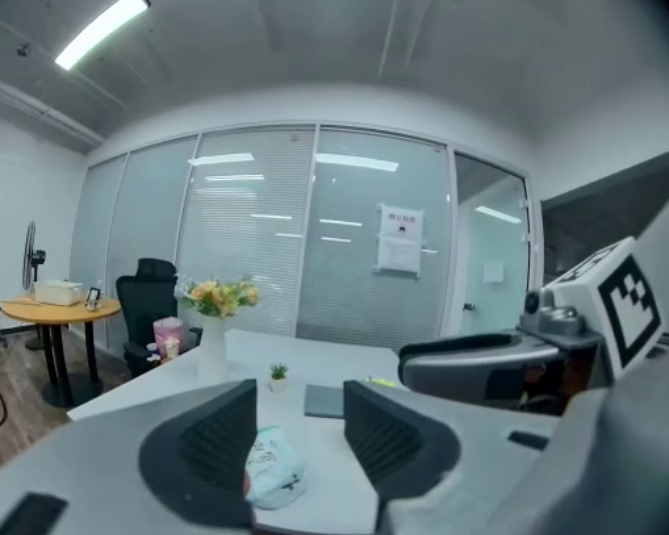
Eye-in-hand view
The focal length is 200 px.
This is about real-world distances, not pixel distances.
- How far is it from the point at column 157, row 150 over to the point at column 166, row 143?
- 13 cm
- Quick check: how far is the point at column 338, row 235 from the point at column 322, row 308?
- 53 cm
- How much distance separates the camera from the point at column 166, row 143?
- 141 cm
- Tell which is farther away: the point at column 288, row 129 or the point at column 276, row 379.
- the point at column 288, row 129
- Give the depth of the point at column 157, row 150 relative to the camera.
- 140 cm
